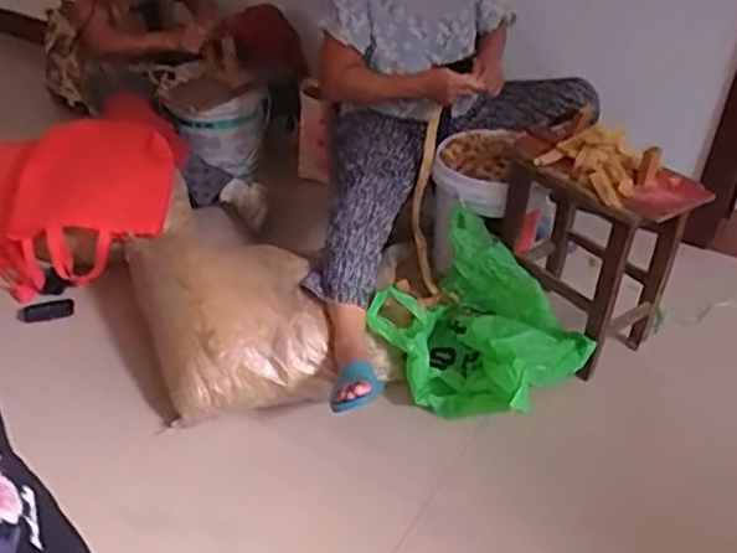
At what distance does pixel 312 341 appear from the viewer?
4.836ft

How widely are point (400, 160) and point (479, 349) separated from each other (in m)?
0.524

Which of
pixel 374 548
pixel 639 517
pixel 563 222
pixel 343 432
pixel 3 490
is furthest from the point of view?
pixel 639 517

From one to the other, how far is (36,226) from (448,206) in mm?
973

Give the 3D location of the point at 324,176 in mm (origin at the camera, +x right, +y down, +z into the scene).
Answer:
(-137, -310, 2262)

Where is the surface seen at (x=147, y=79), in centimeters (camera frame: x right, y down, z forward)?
(-66.7, -59.2, 219.7)

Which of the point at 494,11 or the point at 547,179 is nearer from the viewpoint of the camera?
the point at 547,179

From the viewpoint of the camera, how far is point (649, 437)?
1.990m

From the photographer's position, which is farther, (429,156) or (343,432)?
(429,156)

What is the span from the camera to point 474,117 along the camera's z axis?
1.866 metres

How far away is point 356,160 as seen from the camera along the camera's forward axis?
5.493ft

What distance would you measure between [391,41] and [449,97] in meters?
0.214

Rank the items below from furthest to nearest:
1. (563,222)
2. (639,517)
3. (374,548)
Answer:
(639,517)
(563,222)
(374,548)

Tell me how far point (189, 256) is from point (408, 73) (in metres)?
0.695

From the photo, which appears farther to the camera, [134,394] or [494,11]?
[494,11]

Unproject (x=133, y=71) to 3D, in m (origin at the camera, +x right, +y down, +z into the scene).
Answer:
(-0.712, -0.621, 2.207)

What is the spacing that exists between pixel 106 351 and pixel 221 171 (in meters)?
0.681

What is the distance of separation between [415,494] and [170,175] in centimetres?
105.9

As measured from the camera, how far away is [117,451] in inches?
56.90

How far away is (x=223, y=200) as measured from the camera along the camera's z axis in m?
2.080

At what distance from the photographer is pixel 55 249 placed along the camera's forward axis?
175.3cm

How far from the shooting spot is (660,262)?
1520mm

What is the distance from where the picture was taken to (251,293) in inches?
59.50
